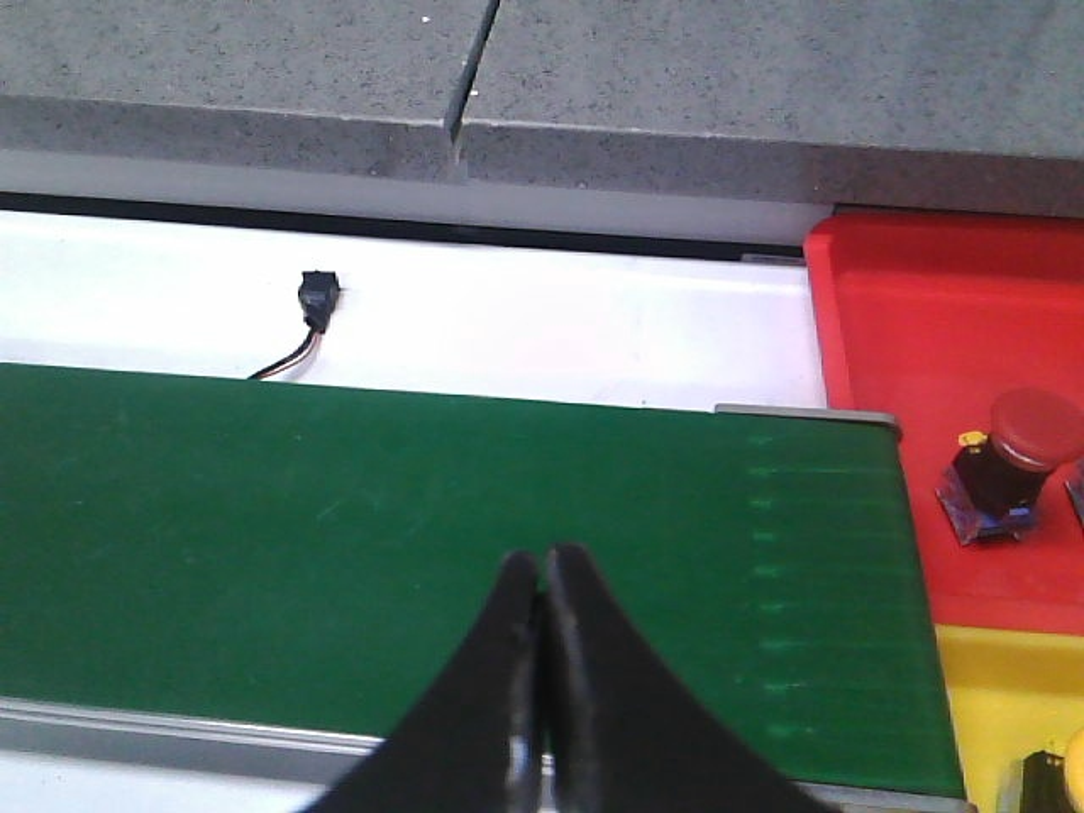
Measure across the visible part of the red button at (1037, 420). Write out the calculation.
Real span ≈ 3.6 cm
Edge pixels: (1037, 388), (1037, 470)
Apparent span = 470 - 388 = 82 px
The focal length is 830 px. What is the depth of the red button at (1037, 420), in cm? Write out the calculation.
Depth = focal length * real span / apparent span = 830 * 3.6 / 82 = 36.4 cm
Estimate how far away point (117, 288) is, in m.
0.517
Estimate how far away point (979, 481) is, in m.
0.377
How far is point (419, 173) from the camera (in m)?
0.486
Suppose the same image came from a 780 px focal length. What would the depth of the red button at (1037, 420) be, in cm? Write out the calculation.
Depth = focal length * real span / apparent span = 780 * 3.6 / 82 = 34.2 cm
